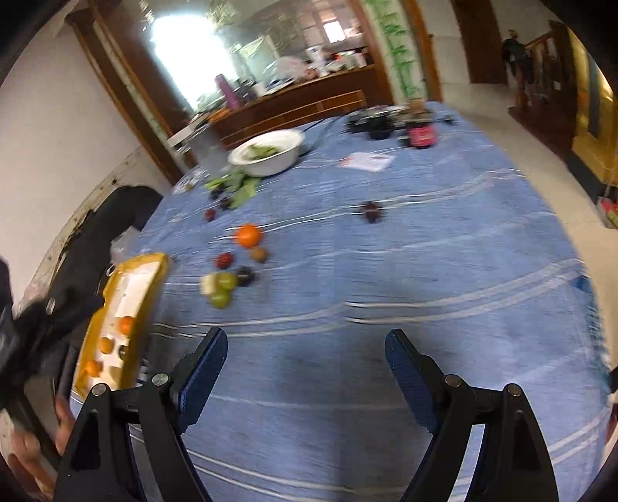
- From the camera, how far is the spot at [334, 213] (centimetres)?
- 31 cm.
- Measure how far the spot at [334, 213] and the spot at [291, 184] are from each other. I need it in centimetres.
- I'd say 13 cm.
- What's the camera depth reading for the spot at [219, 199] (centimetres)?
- Depth: 48 cm.
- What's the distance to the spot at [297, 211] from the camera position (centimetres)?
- Looks like 34 cm.
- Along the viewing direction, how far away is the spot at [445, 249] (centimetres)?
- 21 cm, roughly.
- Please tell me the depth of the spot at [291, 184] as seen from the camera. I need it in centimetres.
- I'd say 40 cm.
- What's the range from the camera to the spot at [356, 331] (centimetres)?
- 20 cm.
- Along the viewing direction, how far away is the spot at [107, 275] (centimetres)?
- It's roughly 88 cm from the lens.
